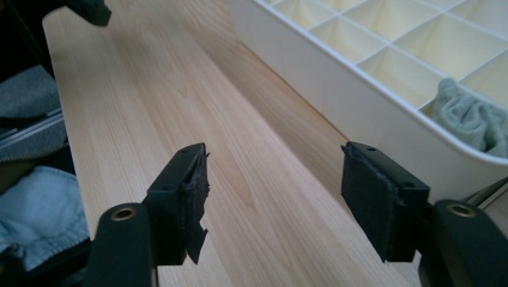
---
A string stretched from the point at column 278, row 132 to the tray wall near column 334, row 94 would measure 61 mm.
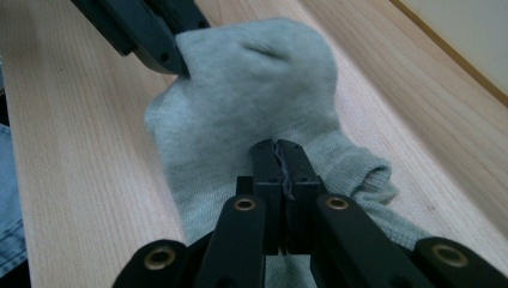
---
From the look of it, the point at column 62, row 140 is 130 mm from the camera.
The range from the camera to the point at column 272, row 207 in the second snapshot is 71 mm.
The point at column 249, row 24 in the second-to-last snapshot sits 252 mm from the camera.
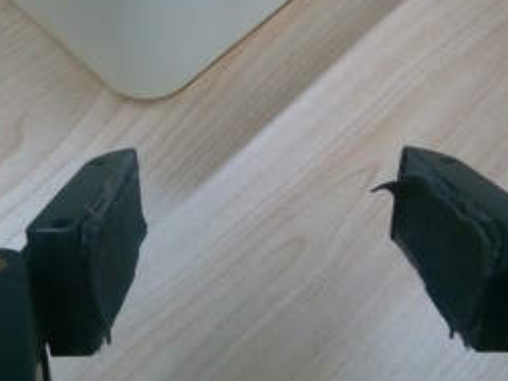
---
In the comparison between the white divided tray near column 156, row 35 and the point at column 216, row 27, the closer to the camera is the white divided tray near column 156, row 35.
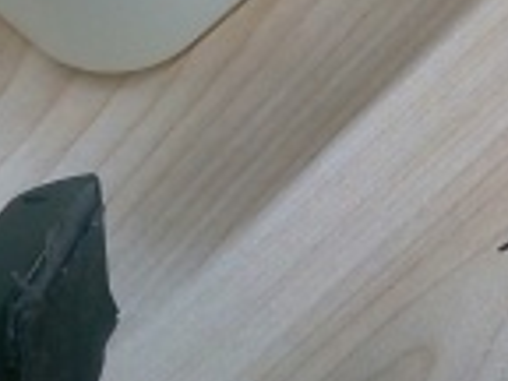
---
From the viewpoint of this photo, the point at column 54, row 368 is 82 mm away.
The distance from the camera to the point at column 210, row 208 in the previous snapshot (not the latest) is 183 mm.
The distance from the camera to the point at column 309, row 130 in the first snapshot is 229 mm.
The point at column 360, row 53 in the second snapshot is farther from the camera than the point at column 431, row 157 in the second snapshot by 23 mm.
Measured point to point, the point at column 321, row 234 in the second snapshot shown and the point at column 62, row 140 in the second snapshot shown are 133 mm apart.
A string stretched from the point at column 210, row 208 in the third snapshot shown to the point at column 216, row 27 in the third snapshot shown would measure 78 mm.
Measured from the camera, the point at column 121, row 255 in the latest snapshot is 165 mm away.
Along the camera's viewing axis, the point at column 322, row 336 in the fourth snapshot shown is 156 mm out.
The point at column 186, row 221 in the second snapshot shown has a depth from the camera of 95 mm.
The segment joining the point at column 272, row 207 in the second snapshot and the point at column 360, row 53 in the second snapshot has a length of 103 mm.
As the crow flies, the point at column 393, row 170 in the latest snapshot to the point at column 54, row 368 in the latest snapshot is 107 mm.
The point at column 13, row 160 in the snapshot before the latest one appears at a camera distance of 189 mm.
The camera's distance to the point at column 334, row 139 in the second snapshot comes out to 97 mm.
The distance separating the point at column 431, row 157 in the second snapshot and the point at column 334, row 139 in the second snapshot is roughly 49 mm.
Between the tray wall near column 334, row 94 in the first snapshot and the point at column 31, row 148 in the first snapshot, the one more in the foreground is the tray wall near column 334, row 94 in the first snapshot.
